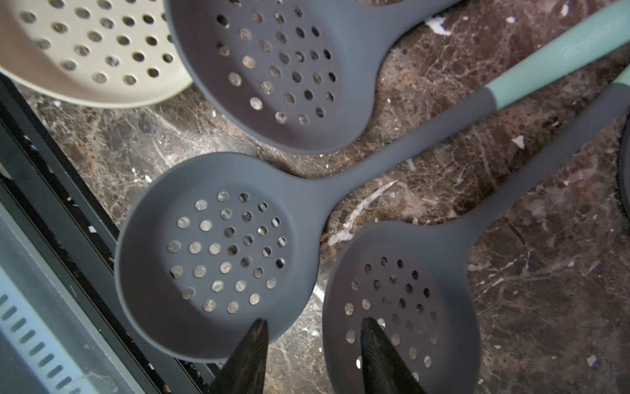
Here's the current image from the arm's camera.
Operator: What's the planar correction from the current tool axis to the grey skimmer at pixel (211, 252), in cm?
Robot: 5.9 cm left, 0.7 cm up
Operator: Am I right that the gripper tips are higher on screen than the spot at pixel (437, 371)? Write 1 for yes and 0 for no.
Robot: 1
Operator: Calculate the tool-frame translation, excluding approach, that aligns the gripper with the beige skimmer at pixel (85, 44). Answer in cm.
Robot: 12.0 cm left, 10.5 cm up
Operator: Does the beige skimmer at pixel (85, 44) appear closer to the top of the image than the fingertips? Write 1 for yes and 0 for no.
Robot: 1
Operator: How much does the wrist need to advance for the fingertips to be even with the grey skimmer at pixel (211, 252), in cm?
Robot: ~3.9 cm
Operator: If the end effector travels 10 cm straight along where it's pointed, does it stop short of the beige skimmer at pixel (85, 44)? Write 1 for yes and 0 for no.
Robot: 0
